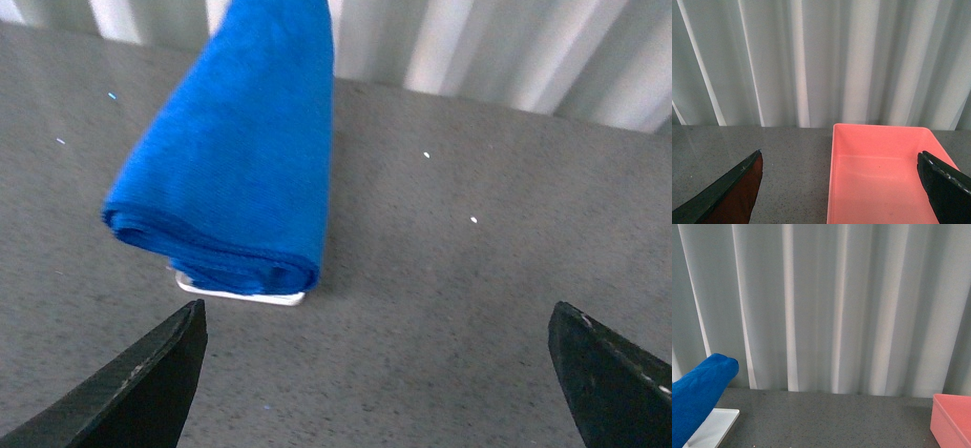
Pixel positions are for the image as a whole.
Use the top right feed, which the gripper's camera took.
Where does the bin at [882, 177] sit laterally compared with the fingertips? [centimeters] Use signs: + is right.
14.3
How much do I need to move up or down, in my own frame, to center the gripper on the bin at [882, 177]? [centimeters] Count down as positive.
30.2
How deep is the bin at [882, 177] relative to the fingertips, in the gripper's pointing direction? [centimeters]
24.8
